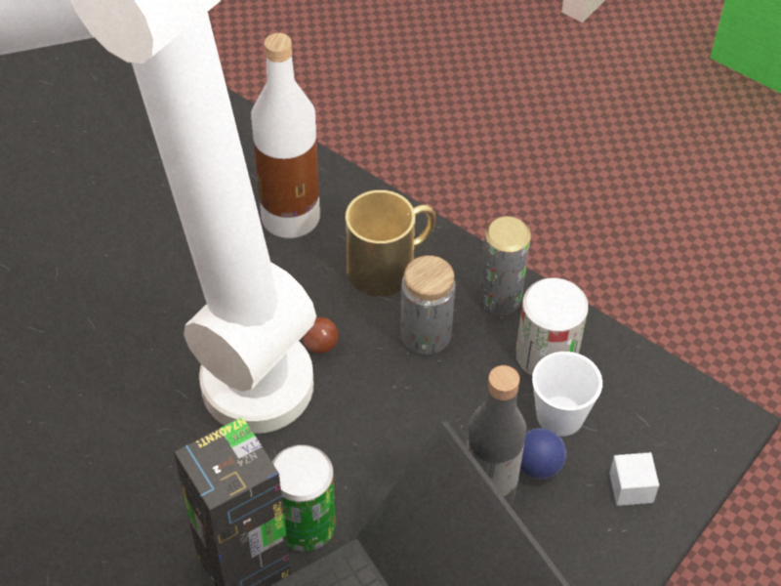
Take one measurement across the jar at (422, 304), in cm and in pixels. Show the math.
True size ≈ 6.0 cm
Opposite edges: (401, 304), (453, 305)
Size in pixels = √((453 − 401)² + (305 − 304)²) = 52 px
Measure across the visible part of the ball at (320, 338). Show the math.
True size ≈ 4.0 cm
Opposite edges: (312, 350), (332, 322)
Size in pixels = √((332 − 312)² + (350 − 322)²) = 34 px
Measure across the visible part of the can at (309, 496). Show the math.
True size ≈ 5.5 cm
Opposite edges: (282, 501), (333, 493)
Size in pixels = √((333 − 282)² + (501 − 493)²) = 52 px
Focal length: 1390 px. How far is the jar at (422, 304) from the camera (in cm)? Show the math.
Distance = focal length × true size ÷ size in pixels = 1390 × 6.0 ÷ 52 = 160.4 cm
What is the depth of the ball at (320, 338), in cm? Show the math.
Distance = focal length × true size ÷ size in pixels = 1390 × 4.0 ÷ 34 = 163.5 cm
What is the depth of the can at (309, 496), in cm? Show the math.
Distance = focal length × true size ÷ size in pixels = 1390 × 5.5 ÷ 52 = 147.0 cm
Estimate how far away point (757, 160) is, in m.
3.123
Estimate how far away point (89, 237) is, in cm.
177.3
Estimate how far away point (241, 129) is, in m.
1.890
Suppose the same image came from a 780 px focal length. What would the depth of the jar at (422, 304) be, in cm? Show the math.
Distance = focal length × true size ÷ size in pixels = 780 × 6.0 ÷ 52 = 90.0 cm
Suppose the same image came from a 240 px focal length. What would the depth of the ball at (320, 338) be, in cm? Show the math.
Distance = focal length × true size ÷ size in pixels = 240 × 4.0 ÷ 34 = 28.2 cm
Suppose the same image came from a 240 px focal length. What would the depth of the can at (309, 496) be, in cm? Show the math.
Distance = focal length × true size ÷ size in pixels = 240 × 5.5 ÷ 52 = 25.4 cm
